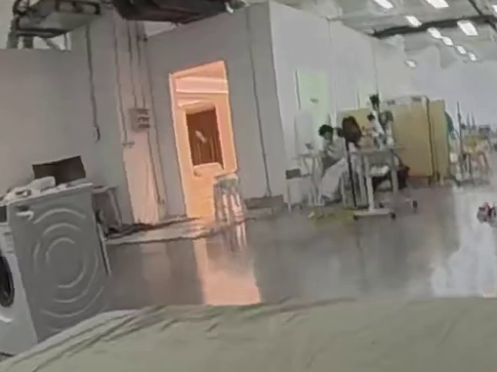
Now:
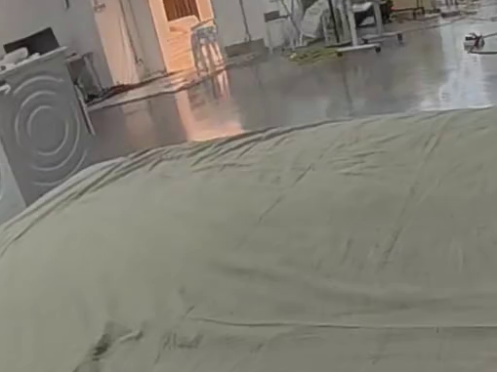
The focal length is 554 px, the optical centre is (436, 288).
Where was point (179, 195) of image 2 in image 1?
[191, 363]
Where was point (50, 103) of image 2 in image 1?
[71, 235]
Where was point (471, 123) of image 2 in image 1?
[482, 313]
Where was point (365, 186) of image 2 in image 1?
out of view
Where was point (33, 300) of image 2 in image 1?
out of view
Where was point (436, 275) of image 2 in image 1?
out of view
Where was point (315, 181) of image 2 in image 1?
[328, 366]
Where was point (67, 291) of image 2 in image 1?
out of view
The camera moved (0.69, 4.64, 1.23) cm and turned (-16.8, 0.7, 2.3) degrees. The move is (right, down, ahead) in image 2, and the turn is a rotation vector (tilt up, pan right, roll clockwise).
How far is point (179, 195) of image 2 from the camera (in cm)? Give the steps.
Match in image 1: (191, 363)
Lens distortion: too large to triangulate
Depth: about 94.3 cm
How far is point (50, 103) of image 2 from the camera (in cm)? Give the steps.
Match in image 1: (71, 235)
Lens distortion: too large to triangulate
Depth: about 228.9 cm
